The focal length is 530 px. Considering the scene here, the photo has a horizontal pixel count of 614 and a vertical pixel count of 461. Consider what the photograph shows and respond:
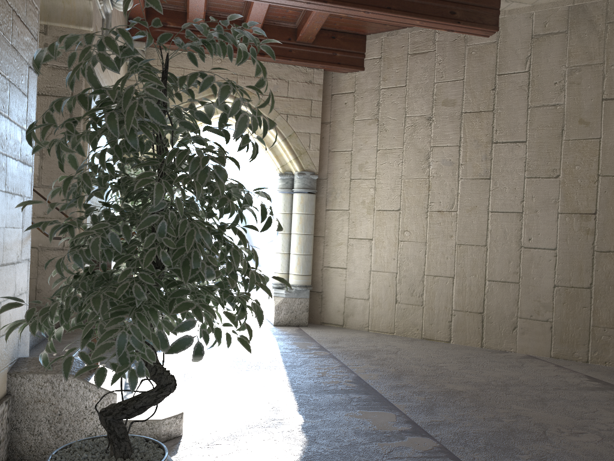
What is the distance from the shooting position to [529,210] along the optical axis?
16.7 ft

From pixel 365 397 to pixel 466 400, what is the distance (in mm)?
661

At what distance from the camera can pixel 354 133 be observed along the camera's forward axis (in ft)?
19.9

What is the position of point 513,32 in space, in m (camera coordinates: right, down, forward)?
(2.01, -2.17, 5.18)

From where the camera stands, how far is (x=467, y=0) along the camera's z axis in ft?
15.3

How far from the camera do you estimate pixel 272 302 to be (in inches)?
241

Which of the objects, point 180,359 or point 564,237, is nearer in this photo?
point 180,359

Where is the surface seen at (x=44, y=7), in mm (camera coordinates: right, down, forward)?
(-1725, -1624, 3486)

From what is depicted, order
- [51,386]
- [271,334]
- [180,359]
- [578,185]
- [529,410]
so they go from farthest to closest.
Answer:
[271,334]
[578,185]
[180,359]
[529,410]
[51,386]

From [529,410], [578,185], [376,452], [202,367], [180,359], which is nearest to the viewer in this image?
[376,452]

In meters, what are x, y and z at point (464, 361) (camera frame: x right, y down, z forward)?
(1.37, 0.92, 4.62)

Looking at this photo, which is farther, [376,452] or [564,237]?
[564,237]

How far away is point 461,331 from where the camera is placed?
5425 mm

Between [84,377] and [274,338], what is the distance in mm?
3143

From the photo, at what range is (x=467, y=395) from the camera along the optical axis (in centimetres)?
355

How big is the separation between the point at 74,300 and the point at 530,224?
4.59m

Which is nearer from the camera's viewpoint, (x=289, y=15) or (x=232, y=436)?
(x=232, y=436)

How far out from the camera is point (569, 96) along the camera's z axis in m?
4.91

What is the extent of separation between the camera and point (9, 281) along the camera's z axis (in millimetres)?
2080

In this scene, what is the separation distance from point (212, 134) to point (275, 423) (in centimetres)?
561

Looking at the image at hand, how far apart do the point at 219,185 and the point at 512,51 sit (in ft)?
15.5

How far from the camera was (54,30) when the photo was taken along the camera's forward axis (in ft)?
11.6

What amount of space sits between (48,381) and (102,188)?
1069mm
